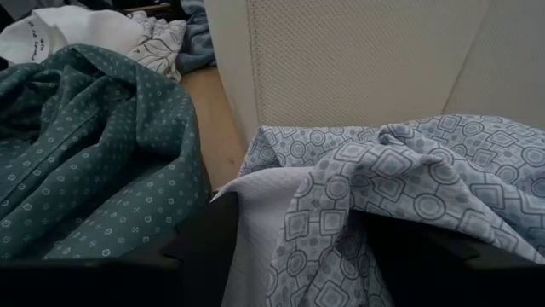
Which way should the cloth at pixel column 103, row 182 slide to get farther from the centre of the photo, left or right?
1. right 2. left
2
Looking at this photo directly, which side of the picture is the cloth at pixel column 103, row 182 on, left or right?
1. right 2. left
2
